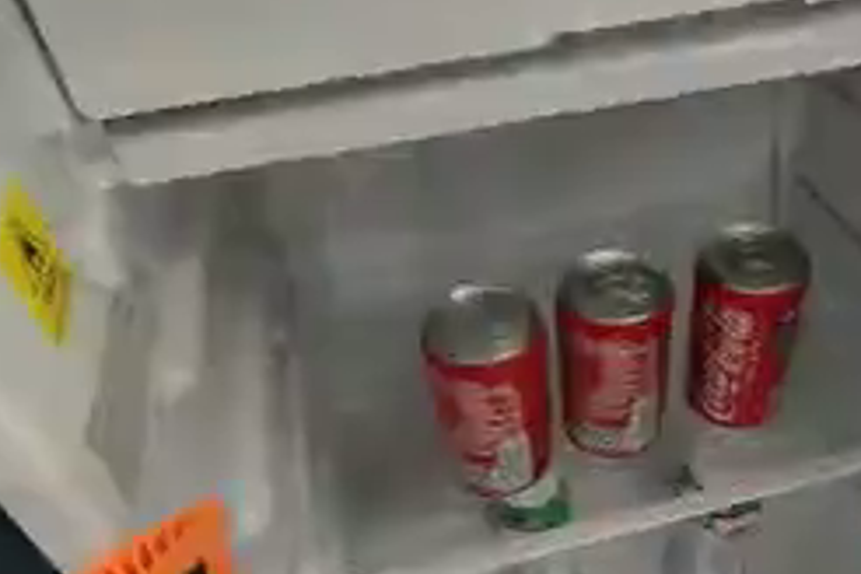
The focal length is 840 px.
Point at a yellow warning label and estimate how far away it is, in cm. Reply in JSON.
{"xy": [29, 257], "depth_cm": 19.6}
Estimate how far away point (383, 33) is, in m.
0.22
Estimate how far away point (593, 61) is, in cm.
26.0
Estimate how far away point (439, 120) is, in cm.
25.6
